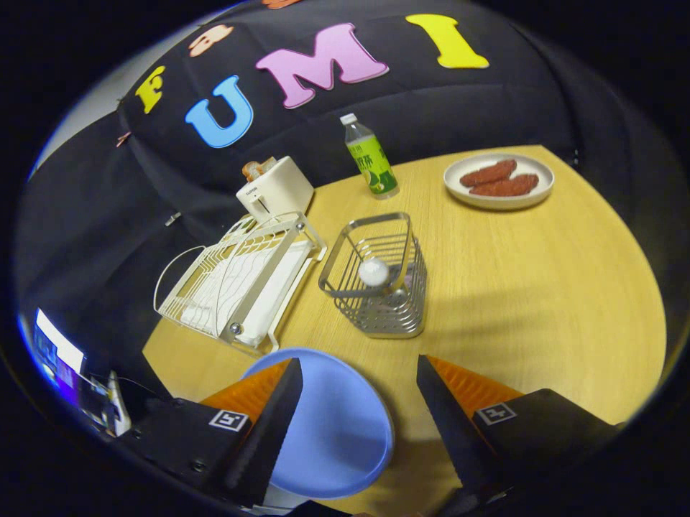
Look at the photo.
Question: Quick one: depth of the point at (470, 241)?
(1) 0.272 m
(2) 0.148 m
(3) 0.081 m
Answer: (1) 0.272 m

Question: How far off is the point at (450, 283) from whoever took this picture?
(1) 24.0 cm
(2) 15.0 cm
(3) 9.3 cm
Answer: (1) 24.0 cm

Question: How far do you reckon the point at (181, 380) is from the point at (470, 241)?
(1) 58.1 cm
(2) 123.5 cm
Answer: (1) 58.1 cm

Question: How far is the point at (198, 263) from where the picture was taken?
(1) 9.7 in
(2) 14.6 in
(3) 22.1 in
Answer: (3) 22.1 in

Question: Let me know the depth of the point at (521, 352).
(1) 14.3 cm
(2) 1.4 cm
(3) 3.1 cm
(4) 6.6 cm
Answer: (1) 14.3 cm

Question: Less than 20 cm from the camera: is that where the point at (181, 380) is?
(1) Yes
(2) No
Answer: (2) No

